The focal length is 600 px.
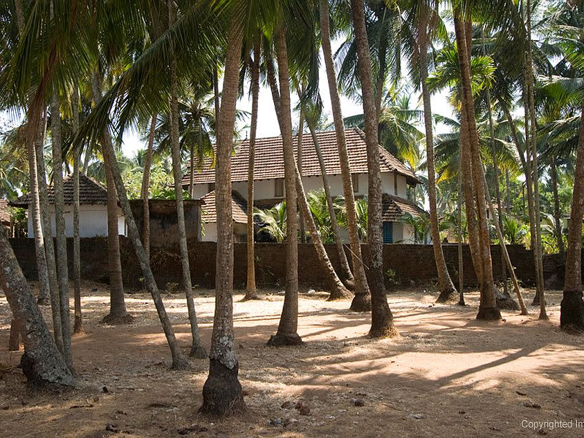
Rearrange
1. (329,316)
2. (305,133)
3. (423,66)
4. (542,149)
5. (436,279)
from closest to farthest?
(329,316) → (423,66) → (436,279) → (542,149) → (305,133)

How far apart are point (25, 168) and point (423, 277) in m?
13.0

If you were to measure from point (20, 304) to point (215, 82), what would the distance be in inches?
402

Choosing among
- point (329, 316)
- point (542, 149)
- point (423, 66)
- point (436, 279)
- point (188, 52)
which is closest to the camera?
point (188, 52)

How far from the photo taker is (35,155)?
314 inches

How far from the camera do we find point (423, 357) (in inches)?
337

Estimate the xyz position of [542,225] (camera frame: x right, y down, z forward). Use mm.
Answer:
(11519, 288, 27519)

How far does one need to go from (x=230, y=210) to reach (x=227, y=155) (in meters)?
0.58

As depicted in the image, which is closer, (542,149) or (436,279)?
(436,279)

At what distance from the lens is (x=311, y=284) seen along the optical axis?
1961 centimetres

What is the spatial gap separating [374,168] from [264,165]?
65.1 ft

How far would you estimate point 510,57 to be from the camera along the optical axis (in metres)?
12.1

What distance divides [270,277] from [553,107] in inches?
468

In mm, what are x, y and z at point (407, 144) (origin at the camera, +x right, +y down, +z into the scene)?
(6468, -4131, 33296)

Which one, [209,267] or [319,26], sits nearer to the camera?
[319,26]

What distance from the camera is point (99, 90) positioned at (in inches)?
359

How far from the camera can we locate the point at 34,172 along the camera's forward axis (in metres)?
8.68

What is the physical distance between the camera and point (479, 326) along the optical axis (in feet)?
37.3

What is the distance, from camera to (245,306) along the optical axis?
15593mm

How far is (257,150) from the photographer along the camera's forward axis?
31.1 m

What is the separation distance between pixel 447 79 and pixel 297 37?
5274mm

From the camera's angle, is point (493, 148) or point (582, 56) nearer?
point (493, 148)

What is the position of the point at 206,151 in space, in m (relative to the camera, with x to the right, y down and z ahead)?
(-3.60, -2.86, 25.07)
